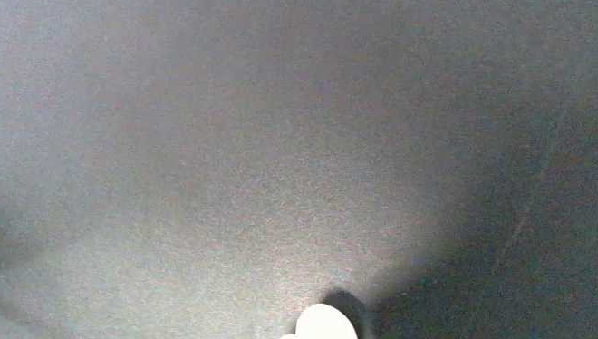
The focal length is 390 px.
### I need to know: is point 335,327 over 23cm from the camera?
No.

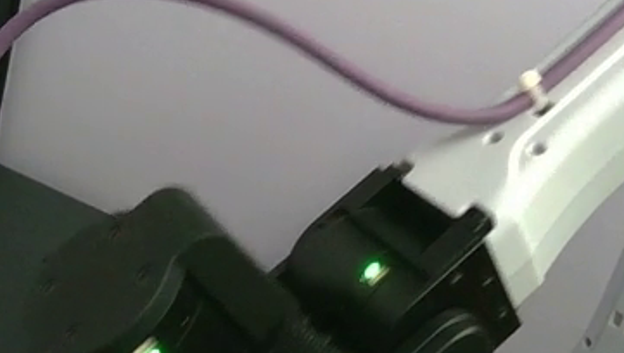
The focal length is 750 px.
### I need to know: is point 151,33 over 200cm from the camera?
No.

